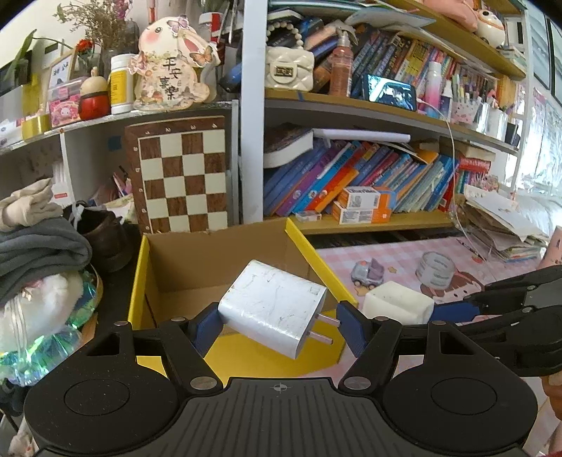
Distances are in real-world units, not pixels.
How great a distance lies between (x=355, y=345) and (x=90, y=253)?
0.39 meters

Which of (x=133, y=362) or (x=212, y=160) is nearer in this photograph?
(x=133, y=362)

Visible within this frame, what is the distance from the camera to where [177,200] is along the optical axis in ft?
1.21

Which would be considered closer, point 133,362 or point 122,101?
point 133,362

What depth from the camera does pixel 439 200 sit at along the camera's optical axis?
73.2cm

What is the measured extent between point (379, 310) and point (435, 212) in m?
0.70

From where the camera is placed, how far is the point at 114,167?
2.146ft

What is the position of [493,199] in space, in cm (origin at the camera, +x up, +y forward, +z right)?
(14.2, 64.7, 69.9)

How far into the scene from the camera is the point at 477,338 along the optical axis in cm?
10.9

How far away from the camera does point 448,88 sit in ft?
1.62

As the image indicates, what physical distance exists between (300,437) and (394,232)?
885 millimetres

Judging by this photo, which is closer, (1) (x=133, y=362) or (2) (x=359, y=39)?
(1) (x=133, y=362)

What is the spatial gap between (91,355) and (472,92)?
862 millimetres

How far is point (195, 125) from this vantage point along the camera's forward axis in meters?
0.32

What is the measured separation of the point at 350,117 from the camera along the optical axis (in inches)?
26.88

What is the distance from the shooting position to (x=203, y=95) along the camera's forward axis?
37.2cm

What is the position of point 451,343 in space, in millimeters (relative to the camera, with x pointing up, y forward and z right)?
(-37, 76, 62)

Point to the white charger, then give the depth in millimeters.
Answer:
(272, 311), 131 millimeters
